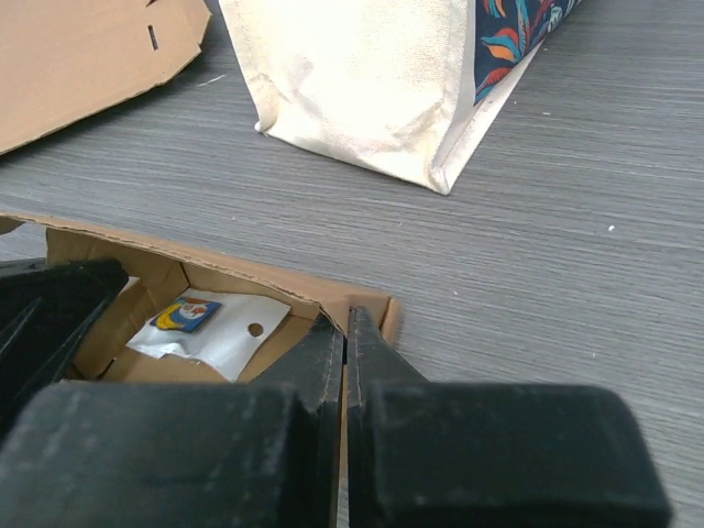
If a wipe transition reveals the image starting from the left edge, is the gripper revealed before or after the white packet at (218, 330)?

after

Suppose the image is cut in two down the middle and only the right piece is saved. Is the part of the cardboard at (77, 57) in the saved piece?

no

